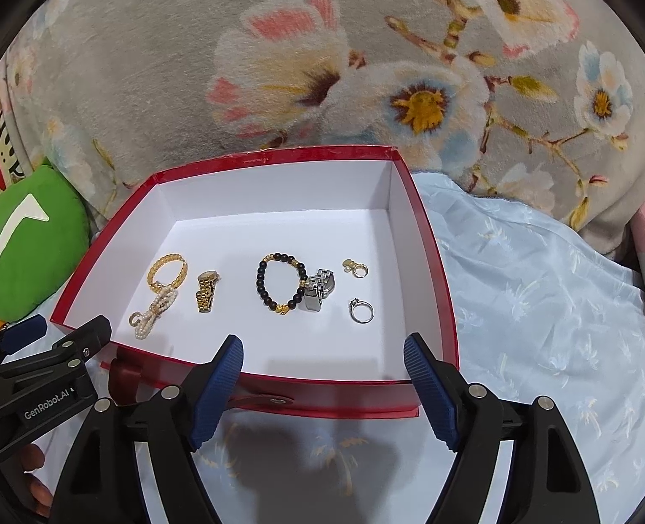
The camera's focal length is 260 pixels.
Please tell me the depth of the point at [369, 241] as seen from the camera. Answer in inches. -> 11.5 inches
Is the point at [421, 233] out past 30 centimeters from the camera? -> no
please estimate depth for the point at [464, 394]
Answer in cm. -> 6.7 centimeters
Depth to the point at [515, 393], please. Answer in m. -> 0.162 meters
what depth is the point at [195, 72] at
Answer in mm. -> 226 millimeters
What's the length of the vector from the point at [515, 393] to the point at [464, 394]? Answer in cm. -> 17.4 centimeters
